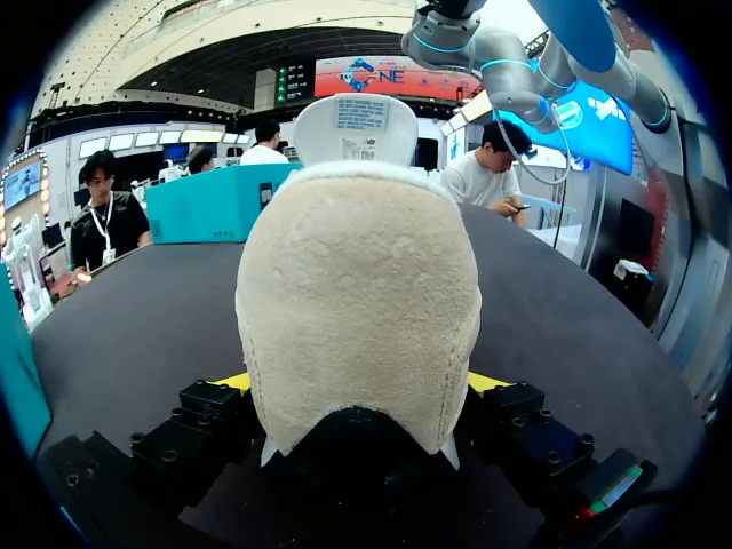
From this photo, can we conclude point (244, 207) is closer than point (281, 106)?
Yes

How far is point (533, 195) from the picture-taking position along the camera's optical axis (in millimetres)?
3112

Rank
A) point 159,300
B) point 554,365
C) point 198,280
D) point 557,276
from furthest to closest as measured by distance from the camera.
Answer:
point 557,276 > point 198,280 > point 159,300 > point 554,365

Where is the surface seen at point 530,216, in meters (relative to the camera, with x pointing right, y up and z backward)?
(2.102, 0.800, -2.458)

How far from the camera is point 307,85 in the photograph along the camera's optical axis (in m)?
5.050

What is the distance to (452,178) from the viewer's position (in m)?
1.172

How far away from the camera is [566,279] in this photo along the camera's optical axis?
28.1 centimetres

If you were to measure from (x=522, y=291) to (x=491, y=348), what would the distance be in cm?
13.1

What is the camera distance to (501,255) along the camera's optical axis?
35.7 cm

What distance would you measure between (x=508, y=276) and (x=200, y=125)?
775.3cm

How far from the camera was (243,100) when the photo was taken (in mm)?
5135

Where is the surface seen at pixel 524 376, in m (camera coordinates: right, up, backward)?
(0.116, -0.070, -0.137)

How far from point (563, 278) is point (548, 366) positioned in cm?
23.3

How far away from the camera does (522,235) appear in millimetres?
502

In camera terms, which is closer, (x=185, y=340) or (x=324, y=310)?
(x=324, y=310)

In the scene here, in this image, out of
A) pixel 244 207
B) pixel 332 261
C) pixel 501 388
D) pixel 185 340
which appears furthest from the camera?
pixel 244 207

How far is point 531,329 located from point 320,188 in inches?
8.80

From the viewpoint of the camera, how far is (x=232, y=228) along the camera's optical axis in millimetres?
377

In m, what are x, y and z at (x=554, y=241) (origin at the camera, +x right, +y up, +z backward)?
(1.444, 0.289, -1.402)

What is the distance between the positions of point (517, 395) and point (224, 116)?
8.300m

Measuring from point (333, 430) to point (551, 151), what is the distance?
439.6 cm

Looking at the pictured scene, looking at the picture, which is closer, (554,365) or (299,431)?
(299,431)

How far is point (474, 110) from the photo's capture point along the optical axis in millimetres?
4626
